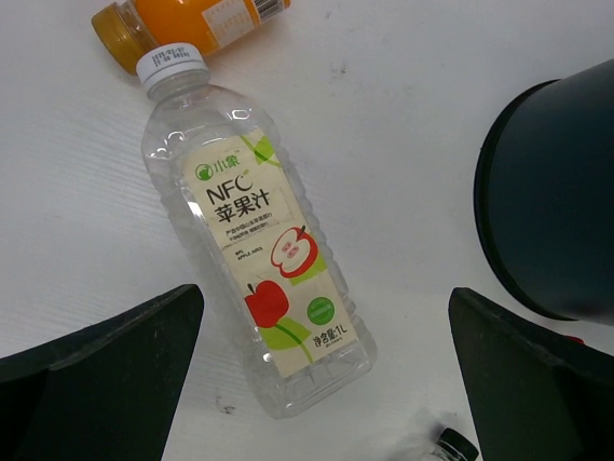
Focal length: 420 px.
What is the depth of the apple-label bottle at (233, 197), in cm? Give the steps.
True span ≈ 22.2 cm
Edges: (164, 46), (325, 395)
Span in the image = √((325 − 164)² + (395 − 46)²) = 384 px
Distance from the camera = focal length × true span ÷ span in the image = 420 × 22.2 ÷ 384 = 24.3 cm
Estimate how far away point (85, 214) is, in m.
0.278
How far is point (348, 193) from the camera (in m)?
0.335
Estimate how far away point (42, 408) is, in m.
0.072
